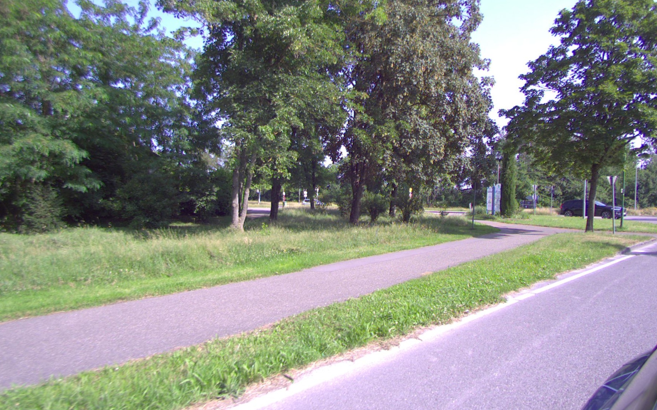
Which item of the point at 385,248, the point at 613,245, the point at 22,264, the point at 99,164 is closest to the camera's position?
the point at 22,264

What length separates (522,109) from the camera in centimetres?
1842

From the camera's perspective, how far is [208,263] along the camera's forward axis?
310 inches

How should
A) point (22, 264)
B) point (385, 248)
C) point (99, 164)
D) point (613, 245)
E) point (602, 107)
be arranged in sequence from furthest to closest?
point (99, 164) > point (602, 107) > point (613, 245) > point (385, 248) > point (22, 264)

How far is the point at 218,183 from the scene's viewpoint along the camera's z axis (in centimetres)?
2279

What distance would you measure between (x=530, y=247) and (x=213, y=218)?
682 inches

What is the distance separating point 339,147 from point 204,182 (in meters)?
8.62

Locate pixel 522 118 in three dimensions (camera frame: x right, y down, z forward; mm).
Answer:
(8872, -3834, 17306)

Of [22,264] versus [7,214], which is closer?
[22,264]

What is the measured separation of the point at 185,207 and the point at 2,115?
11.9 meters

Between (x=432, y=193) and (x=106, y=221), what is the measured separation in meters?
53.5

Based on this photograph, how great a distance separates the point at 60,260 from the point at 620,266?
39.8 feet

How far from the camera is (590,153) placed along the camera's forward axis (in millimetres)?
15711

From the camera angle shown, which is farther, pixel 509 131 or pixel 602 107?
pixel 509 131

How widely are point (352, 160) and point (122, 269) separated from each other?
12928 mm

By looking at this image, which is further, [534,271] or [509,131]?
[509,131]

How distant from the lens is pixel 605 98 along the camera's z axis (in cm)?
1402

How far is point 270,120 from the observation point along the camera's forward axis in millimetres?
9634

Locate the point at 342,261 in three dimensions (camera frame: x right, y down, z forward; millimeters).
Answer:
(343, 1333, 9185)

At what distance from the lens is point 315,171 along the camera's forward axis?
33282 millimetres

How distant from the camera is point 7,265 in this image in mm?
6145

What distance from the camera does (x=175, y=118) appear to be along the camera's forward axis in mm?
21312

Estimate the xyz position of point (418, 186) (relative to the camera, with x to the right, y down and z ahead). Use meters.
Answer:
(7.11, -1.45, 29.64)
